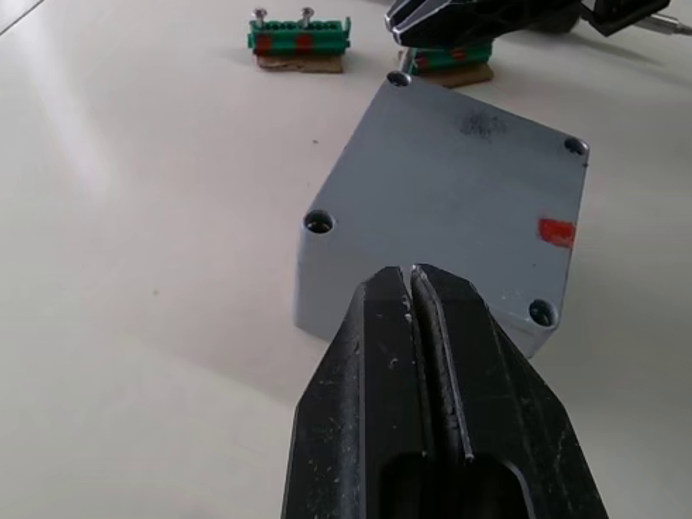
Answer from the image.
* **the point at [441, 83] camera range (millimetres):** 268
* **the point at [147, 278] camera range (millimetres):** 194
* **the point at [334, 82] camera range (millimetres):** 263
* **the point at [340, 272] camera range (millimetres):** 157
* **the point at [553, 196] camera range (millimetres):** 166
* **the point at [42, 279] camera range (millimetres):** 189
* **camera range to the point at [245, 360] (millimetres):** 182
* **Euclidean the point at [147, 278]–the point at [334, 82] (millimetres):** 131
